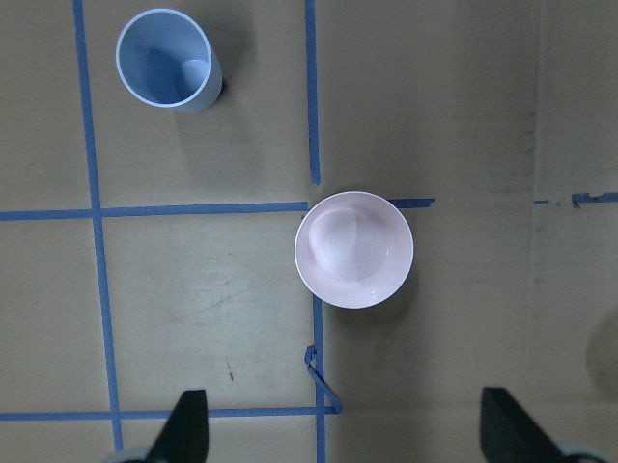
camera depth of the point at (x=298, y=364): 51.0 cm
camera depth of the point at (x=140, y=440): 52.4 cm
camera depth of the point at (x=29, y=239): 49.0 cm
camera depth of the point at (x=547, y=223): 48.5 cm
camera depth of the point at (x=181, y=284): 49.7 cm
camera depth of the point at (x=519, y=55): 46.1 cm
